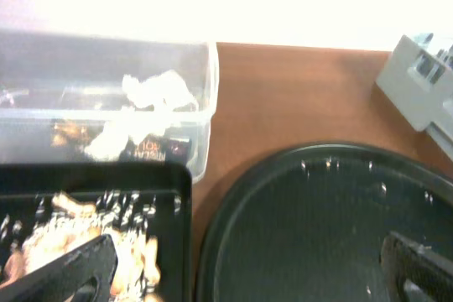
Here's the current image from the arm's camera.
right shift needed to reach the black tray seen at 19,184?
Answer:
No
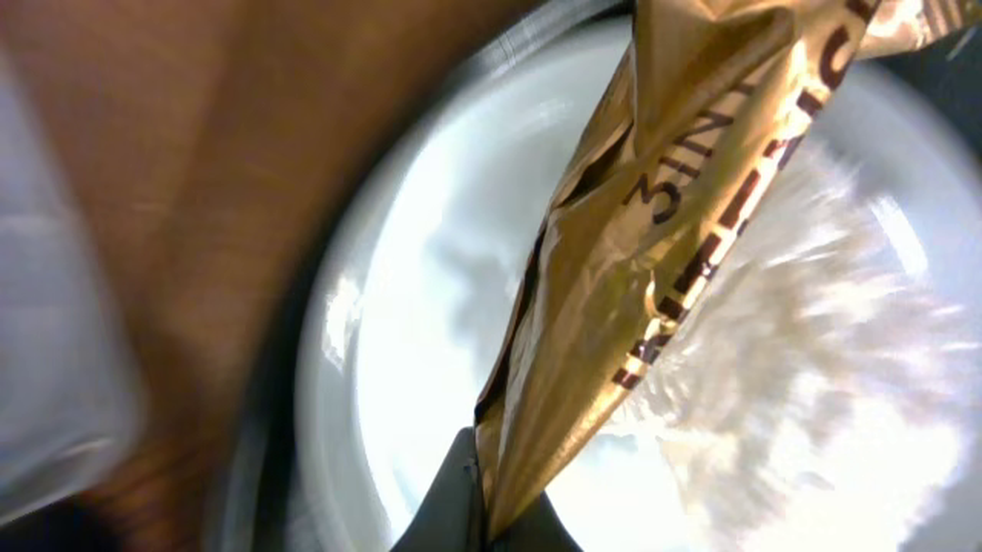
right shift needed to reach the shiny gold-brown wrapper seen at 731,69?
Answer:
Yes
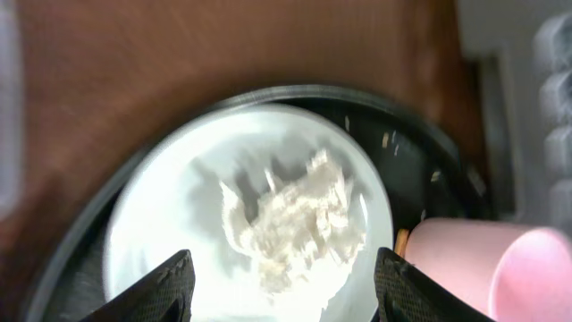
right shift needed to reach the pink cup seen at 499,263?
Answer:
Yes
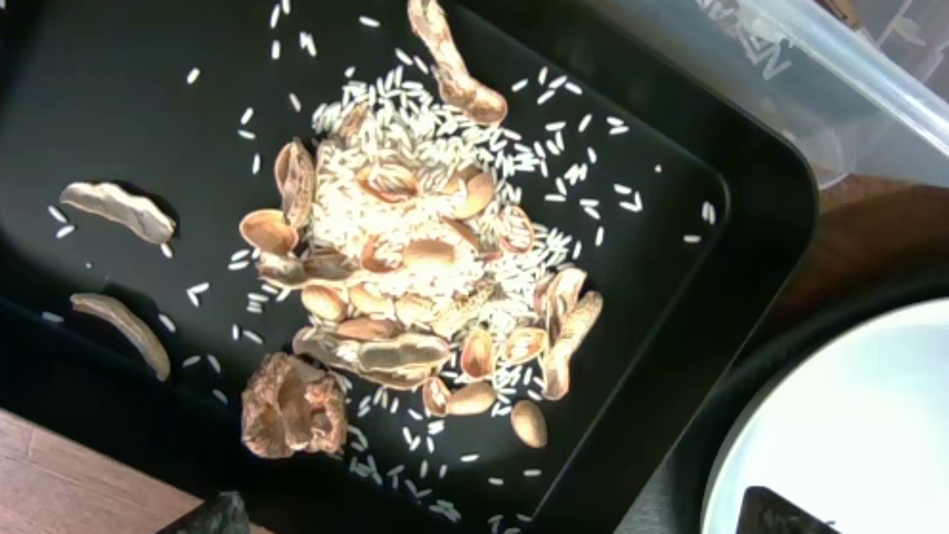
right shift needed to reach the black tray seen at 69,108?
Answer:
No
